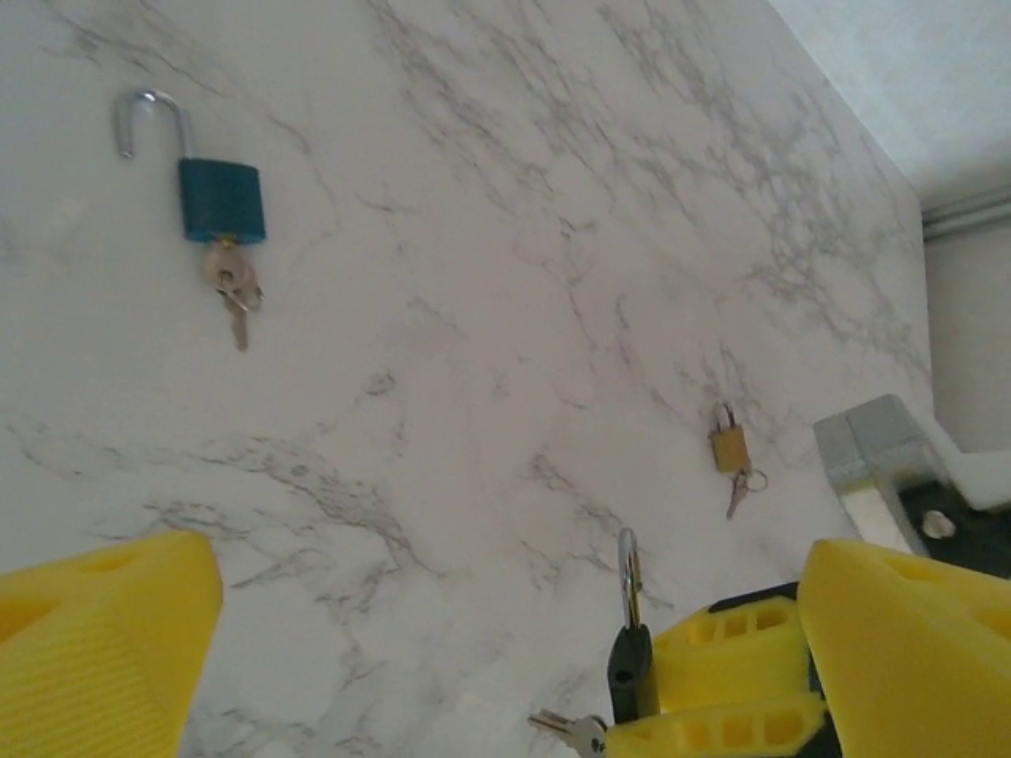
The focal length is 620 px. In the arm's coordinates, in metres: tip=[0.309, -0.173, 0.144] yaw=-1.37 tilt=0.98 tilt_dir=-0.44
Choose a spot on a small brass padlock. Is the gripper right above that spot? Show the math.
Small brass padlock: pixel (729, 447)
Spot straight below the gripper: (230, 535)
Gap right in the picture ≈ 0.279 m
Gap up in the picture ≈ 0.047 m
Picture right, in the arm's axes = (cos(yaw), sin(yaw)) = (cos(-1.37), sin(-1.37)) = (0.199, -0.980)
Picture up, in the arm's axes = (-sin(yaw), cos(yaw)) = (0.980, 0.199)
Move = gap right * picture right + gap up * picture up = 0.279 * (0.199, -0.980) + 0.047 * (0.980, 0.199) = (0.102, -0.264) m
Goal = tip + move = (0.309, -0.173) + (0.102, -0.264) = (0.411, -0.437) m
Length of the move = sqrt(0.102^2 + (-0.264)^2) = 0.283 m
Lined up (within 0.02 m)? 0.283 >= 0.02, so no
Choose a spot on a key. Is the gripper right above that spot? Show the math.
Key: pixel (577, 730)
Spot straight below the gripper: (230, 535)
Gap right in the picture ≈ 0.103 m
Gap up in the picture ≈ -0.063 m
Picture right, in the arm's axes = (cos(yaw), sin(yaw)) = (cos(-1.37), sin(-1.37)) = (0.199, -0.980)
Picture up, in the arm's axes = (-sin(yaw), cos(yaw)) = (0.980, 0.199)
Move = gap right * picture right + gap up * picture up = 0.103 * (0.199, -0.980) + (-0.063) * (0.980, 0.199) = (-0.041, -0.113) m
Goal = tip + move = (0.309, -0.173) + (-0.041, -0.113) = (0.268, -0.286) m
Length of the move = sqrt((-0.041)^2 + (-0.113)^2) = 0.120 m
Lined up (within 0.02 m)? 0.120 >= 0.02, so no
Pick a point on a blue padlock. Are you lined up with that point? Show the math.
Blue padlock: pixel (221, 199)
Spot straight below the gripper: (230, 535)
Gap right in the picture ≈ -0.017 m
Gap up in the picture ≈ 0.104 m
Picture right, in the arm's axes = (cos(yaw), sin(yaw)) = (cos(-1.37), sin(-1.37)) = (0.199, -0.980)
Picture up, in the arm's axes = (-sin(yaw), cos(yaw)) = (0.980, 0.199)
Move = gap right * picture right + gap up * picture up = -0.017 * (0.199, -0.980) + 0.104 * (0.980, 0.199) = (0.099, 0.037) m
Goal = tip + move = (0.309, -0.173) + (0.099, 0.037) = (0.408, -0.136) m
Length of the move = sqrt(0.099^2 + 0.037^2) = 0.106 m
Lined up (within 0.02 m)? 0.106 >= 0.02, so no
